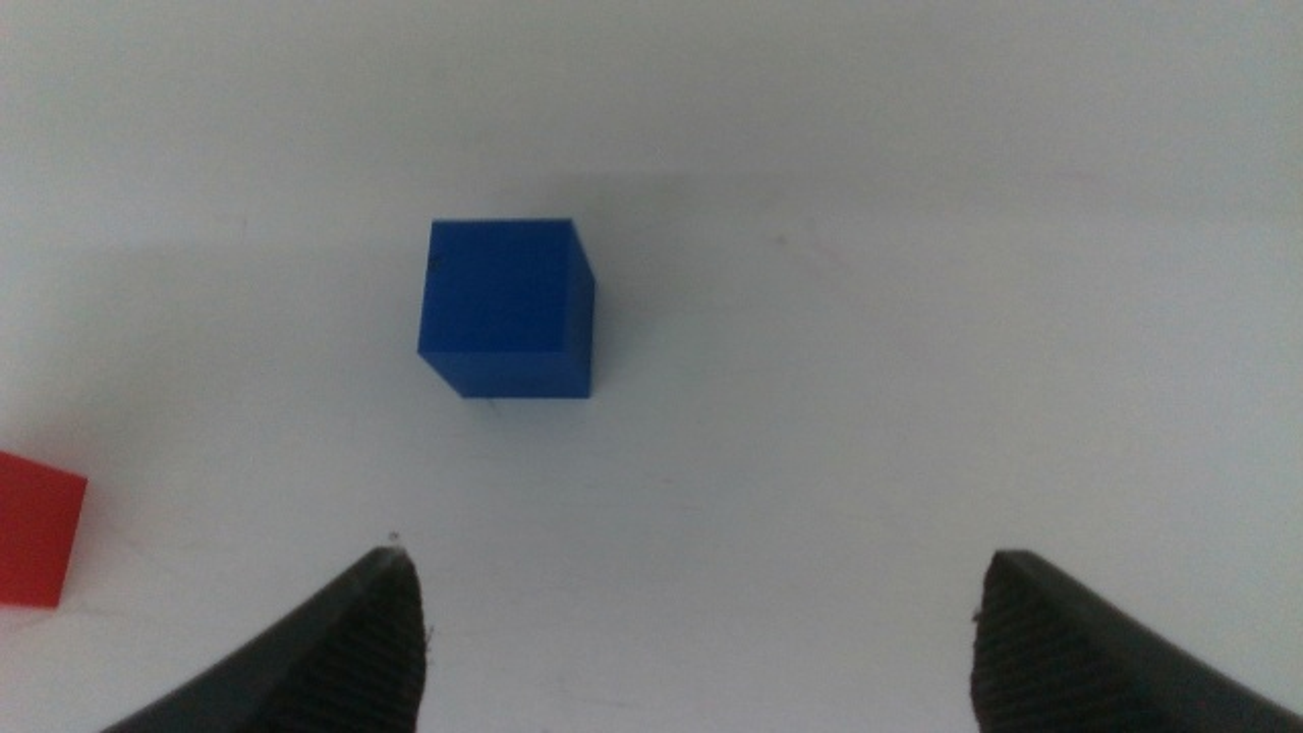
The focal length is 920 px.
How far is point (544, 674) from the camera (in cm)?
31.2
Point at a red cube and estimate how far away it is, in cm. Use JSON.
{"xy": [37, 530], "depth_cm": 32.8}
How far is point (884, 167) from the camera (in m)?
0.363
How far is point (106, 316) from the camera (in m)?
0.377
